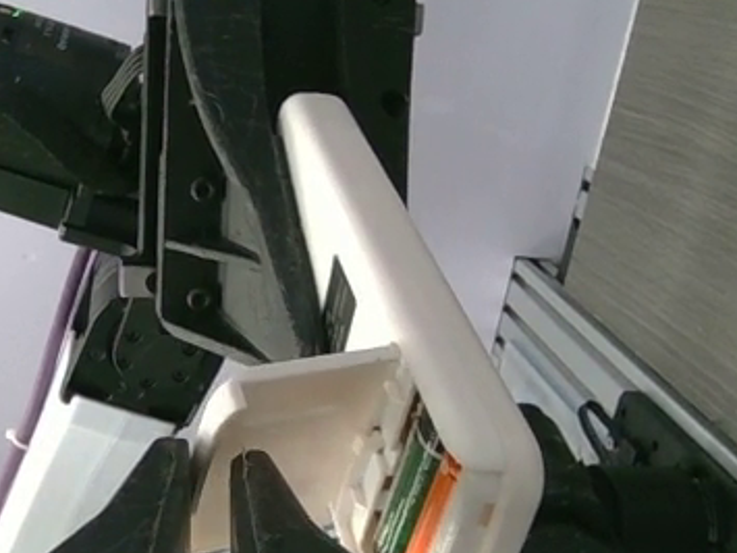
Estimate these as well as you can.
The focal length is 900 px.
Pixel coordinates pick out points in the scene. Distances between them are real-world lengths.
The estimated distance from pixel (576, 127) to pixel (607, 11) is 0.088 meters.
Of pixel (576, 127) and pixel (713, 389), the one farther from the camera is pixel (576, 127).
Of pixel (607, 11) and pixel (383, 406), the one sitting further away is pixel (607, 11).
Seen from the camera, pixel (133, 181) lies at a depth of 0.320 meters.
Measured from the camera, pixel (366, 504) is 0.154 meters away.
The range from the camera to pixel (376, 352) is 0.150 meters.
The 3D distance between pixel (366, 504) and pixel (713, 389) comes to 0.426 meters.
